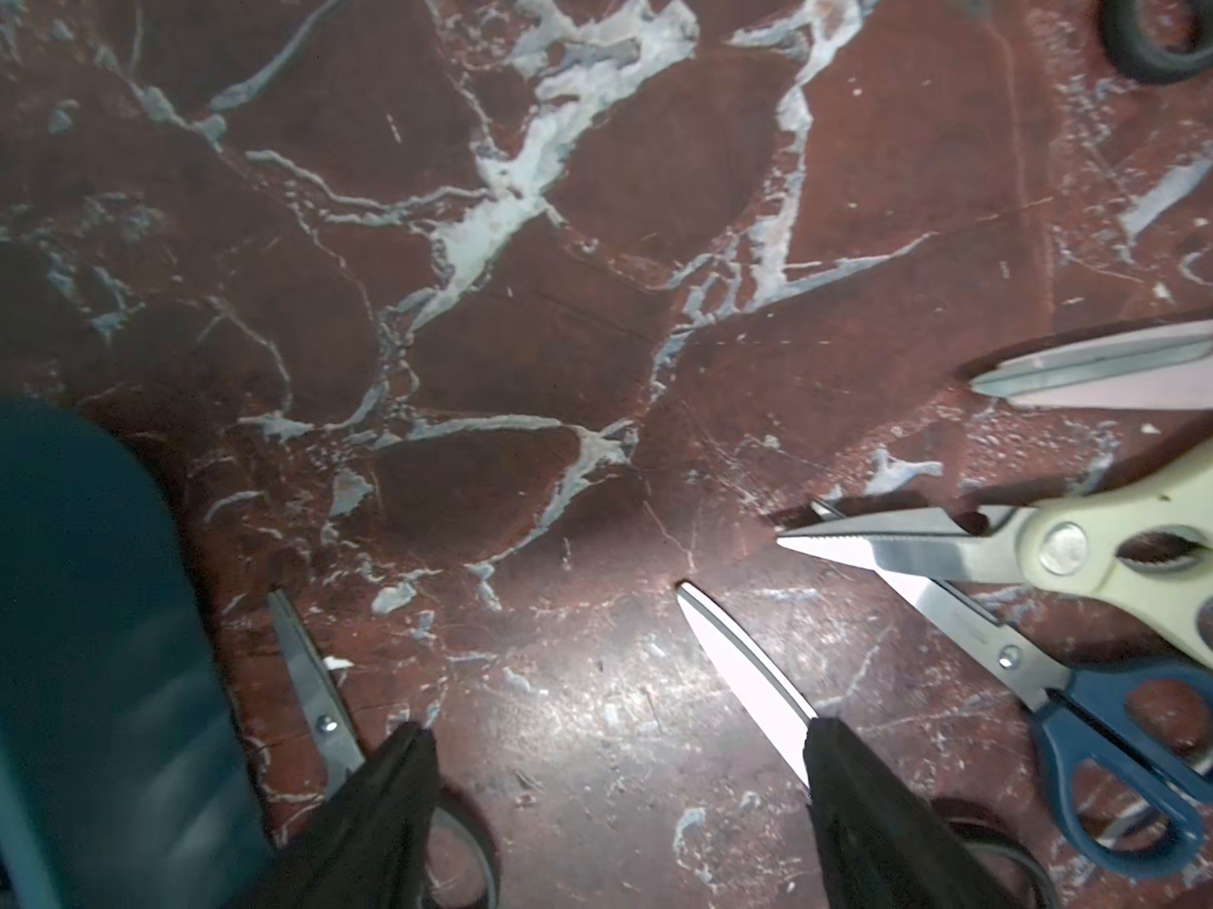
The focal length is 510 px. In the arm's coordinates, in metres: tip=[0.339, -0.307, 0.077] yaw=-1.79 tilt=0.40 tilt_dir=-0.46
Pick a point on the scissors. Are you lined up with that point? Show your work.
Scissors: pixel (1082, 724)
Where the gripper would land: (600, 610)
Error right in the image: about 0.152 m
Error up in the image: about -0.037 m
Image right, in the arm's axes = (cos(yaw), sin(yaw)) = (cos(-1.79), sin(-1.79)) = (-0.217, -0.976)
Image up, in the arm's axes = (-sin(yaw), cos(yaw)) = (0.976, -0.217)
Move = error right * image right + error up * image up = 0.152 * (-0.217, -0.976) + (-0.037) * (0.976, -0.217) = (-0.069, -0.140) m
Goal = tip + move = (0.339, -0.307) + (-0.069, -0.140) = (0.270, -0.447) m
Length of the move = sqrt((-0.069)^2 + (-0.140)^2) = 0.156 m
Lined up (within 0.02 m)? 0.156 >= 0.02, so no
